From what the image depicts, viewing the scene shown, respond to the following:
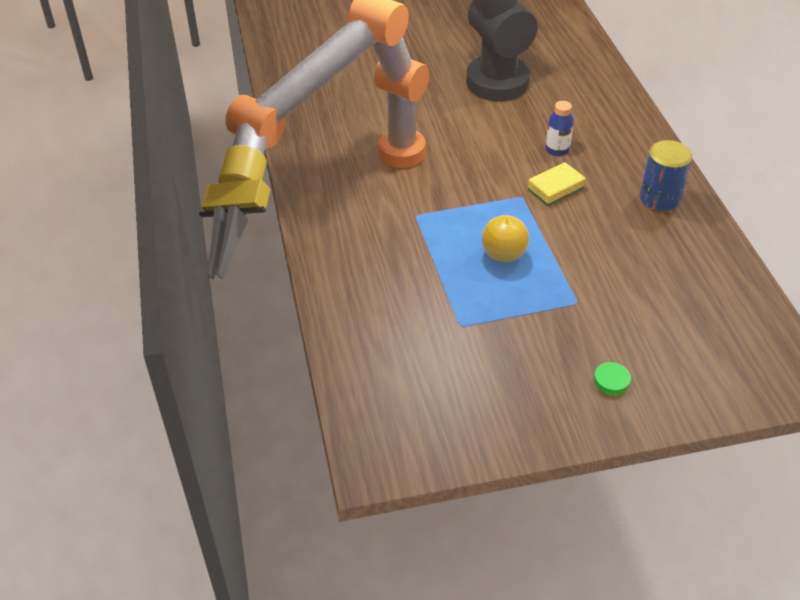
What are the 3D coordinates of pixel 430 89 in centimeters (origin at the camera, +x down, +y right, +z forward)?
(-43.8, 6.4, 203.8)

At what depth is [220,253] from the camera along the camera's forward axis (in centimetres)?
154.8

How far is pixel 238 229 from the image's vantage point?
1.553 metres

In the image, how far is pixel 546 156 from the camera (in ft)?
6.177

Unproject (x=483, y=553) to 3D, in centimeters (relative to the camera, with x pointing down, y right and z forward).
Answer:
(52.2, 17.2, 201.4)

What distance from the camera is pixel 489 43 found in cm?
192.4

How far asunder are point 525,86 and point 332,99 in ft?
1.305

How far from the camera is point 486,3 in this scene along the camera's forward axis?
187.2 centimetres

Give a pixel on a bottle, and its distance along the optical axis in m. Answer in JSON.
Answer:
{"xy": [560, 129], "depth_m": 1.837}

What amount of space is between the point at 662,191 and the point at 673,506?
735 millimetres

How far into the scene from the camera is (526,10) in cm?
189.2

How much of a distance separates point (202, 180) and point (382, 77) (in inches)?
48.36

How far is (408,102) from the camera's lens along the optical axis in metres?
1.773

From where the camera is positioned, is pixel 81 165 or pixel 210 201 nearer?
pixel 210 201

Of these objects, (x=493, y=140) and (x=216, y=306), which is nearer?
(x=493, y=140)

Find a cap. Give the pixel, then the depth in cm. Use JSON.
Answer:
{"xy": [612, 378], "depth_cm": 148.9}

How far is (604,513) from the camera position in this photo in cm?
207.8

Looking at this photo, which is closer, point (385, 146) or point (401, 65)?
point (401, 65)

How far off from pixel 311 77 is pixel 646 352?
69.9 cm
